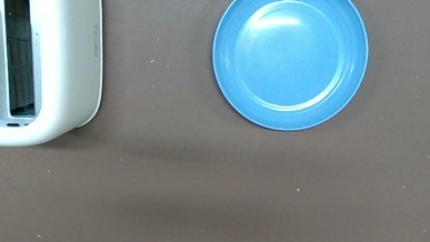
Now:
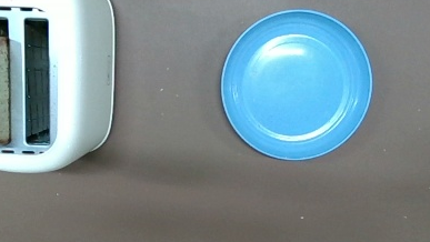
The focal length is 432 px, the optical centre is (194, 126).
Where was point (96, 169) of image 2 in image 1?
[87, 144]
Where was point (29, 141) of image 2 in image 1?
[14, 113]
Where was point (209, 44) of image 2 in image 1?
[200, 13]
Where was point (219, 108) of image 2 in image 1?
[211, 79]
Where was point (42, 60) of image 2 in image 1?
[26, 30]
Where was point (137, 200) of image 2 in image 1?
[130, 175]
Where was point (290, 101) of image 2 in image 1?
[284, 70]
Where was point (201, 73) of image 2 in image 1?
[192, 43]
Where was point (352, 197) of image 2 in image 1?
[349, 167]
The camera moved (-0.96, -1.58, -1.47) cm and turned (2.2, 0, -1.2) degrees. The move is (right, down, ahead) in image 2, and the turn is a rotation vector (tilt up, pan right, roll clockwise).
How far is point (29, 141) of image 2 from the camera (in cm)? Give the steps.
In image 1: (14, 113)
Lens distortion: small
Corrected for the turn = (14, 113) rotated by (-2.2, 0, 1.2) degrees = (14, 126)
Parallax in x = 14 - 29 = -15 px
Pixels from centre = 14 - 194 = -180 px
Depth = (focal length * move right - pixels from centre * move ahead) / parallax = (432 * (-0.96) - (-180) * (-1.47)) / (-15) = (-414.72 - 264.6) / (-15) = -679.32 / (-15) = 45.3 cm
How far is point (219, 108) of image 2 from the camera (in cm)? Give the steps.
In image 1: (211, 79)
Lens distortion: small
Corrected for the turn = (211, 79) rotated by (-2.2, 0, 1.2) degrees = (212, 96)
Parallax in y = 96 - 108 = -12 px
Pixels from centre = 96 - 126 = -30 px
Depth = (focal length * move down - pixels from centre * move ahead) / parallax = (432 * (-1.58) - (-30) * (-1.47)) / (-12) = (-682.56 - 44.1) / (-12) = -726.66 / (-12) = 60.6 cm
